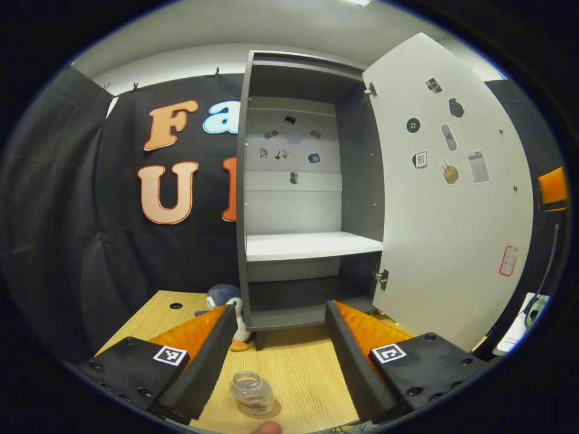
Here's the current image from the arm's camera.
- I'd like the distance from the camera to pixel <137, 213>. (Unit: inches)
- 28.6 in
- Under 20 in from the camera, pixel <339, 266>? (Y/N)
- N
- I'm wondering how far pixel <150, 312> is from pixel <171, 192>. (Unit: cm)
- 60.2 cm
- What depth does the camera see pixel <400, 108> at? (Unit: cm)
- 33.9 cm
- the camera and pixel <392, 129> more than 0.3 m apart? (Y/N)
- Y
